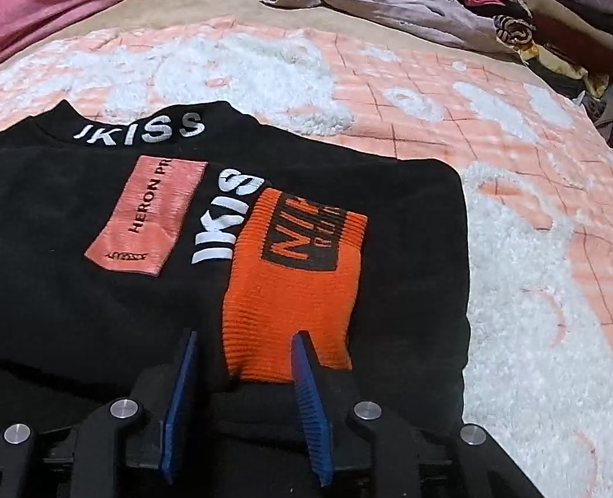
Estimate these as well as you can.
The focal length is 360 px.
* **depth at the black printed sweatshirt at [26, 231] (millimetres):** 133
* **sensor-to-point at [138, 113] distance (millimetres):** 254
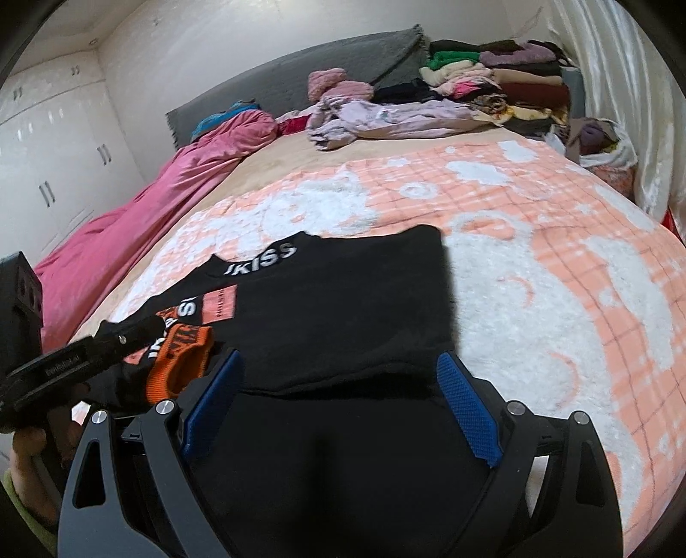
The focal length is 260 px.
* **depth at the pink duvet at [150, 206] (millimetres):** 636
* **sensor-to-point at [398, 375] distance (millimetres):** 143
